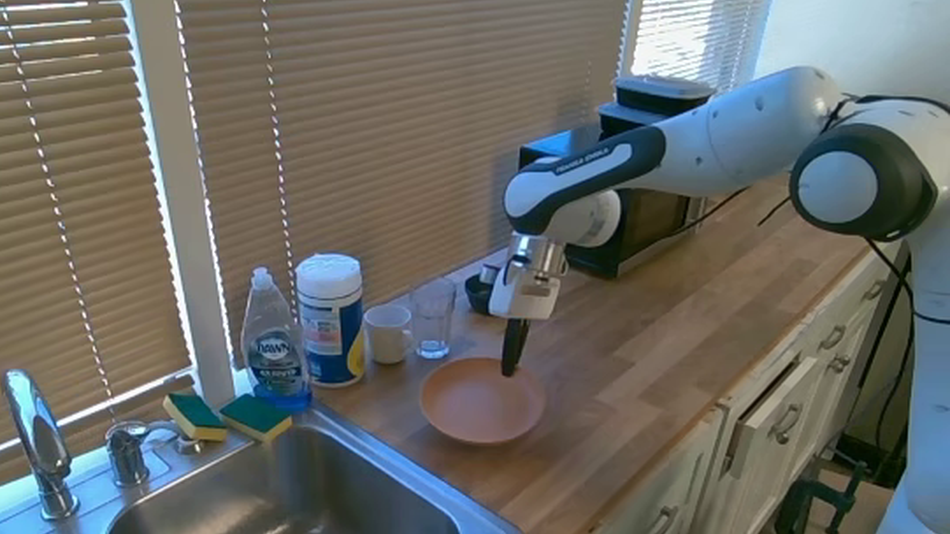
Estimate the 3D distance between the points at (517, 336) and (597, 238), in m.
0.202
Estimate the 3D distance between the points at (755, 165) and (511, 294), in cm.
36.9
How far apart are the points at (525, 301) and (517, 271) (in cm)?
6.7
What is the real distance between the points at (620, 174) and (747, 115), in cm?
14.8
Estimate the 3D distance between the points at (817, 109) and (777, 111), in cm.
3.6
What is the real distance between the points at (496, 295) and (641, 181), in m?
0.278
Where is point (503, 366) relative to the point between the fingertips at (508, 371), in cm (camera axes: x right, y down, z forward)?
-0.9, -0.9, -0.5
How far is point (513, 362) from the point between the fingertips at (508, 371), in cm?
2.3
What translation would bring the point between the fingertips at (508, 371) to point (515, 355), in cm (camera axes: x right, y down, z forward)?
0.8, -2.6, -1.9
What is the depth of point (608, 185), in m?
0.876
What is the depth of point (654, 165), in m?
0.832
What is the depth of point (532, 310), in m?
1.131
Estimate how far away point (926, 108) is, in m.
0.684
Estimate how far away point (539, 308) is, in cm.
115.6
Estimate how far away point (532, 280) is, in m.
1.101
